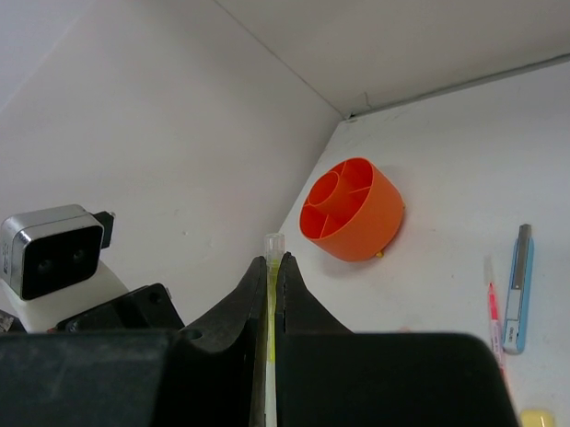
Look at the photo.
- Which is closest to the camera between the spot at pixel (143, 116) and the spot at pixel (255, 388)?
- the spot at pixel (255, 388)
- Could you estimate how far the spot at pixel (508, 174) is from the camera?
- roughly 0.452 meters
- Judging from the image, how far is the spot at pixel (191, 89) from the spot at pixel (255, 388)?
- roughly 0.787 meters
